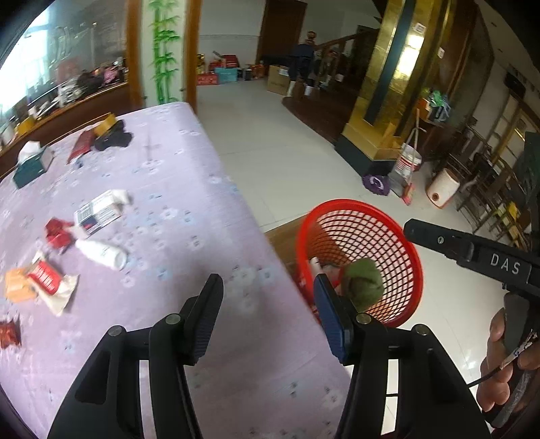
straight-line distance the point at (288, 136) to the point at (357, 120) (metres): 0.74
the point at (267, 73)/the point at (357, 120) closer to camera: point at (357, 120)
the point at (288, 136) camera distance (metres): 2.00
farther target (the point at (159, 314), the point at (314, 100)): point at (314, 100)
